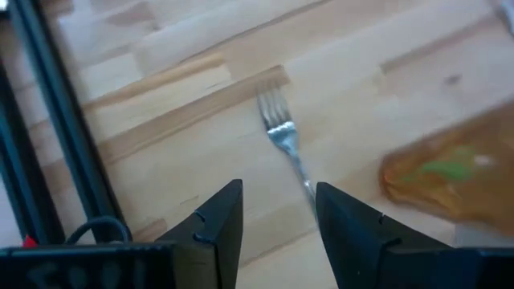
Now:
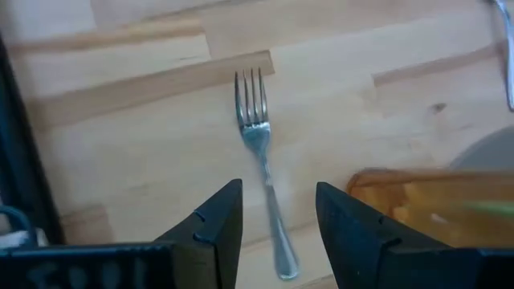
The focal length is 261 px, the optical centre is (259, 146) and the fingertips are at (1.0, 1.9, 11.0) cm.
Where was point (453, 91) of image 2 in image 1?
[462, 62]
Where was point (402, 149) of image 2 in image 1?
[427, 124]
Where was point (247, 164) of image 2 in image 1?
[282, 164]
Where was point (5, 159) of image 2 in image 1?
[88, 188]
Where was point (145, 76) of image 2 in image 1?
[184, 106]
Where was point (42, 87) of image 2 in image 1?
[109, 130]
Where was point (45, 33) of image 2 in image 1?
[107, 89]
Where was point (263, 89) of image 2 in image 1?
[283, 97]
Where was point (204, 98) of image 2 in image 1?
[233, 114]
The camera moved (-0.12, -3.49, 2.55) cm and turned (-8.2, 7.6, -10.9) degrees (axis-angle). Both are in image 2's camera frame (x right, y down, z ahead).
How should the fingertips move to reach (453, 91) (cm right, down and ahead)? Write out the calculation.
In image 1: (462, 62)
Lens distortion: small
Corrected for the turn = (462, 62) rotated by (8.2, -7.6, 10.9) degrees = (433, 65)
Shift in y = 65 − 91 = -26 px
Pixels from centre = 65 − 146 = -81 px
Depth = (focal length × move down − pixels from centre × move ahead) ÷ shift = (261 × (-3.49) − (-81) × 2.55) ÷ (-26) = (-910.89 − (-206.55)) ÷ (-26) = -704.34 ÷ (-26) = 27.1 cm
Right of the camera ≈ 20.5 cm
Down from the camera ≈ -5.9 cm
Offset = (right, down, depth) − fingertips = (20.5, -5.9, 27.1) − (1.0, 1.9, 11.0) = (19.5, -7.8, 16.1) cm
Between the fingers? no
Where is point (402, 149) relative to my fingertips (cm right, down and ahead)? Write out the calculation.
In image 1: (427, 124)
Lens distortion: small
Corrected for the turn = (427, 124) rotated by (8.2, -7.6, 10.9) degrees = (388, 116)
Shift in y = 116 − 149 = -33 px
Pixels from centre = 116 − 146 = -30 px
Depth = (focal length × move down − pixels from centre × move ahead) ÷ shift = (261 × (-3.49) − (-30) × 2.55) ÷ (-33) = (-910.89 − (-76.5)) ÷ (-33) = -834.39 ÷ (-33) = 25.3 cm
Right of the camera = (x − centre x) × depth ÷ focal length = (402 − 259) × 25.3 ÷ 261 = 13.9 cm
Down from the camera = (y − centre y) × depth ÷ focal length = (149 − 146) × 25.3 ÷ 261 = 0.3 cm
Offset = (right, down, depth) − fingertips = (13.9, 0.3, 25.3) − (1.0, 1.9, 11.0) = (12.9, -1.6, 14.3) cm
Between the fingers? no
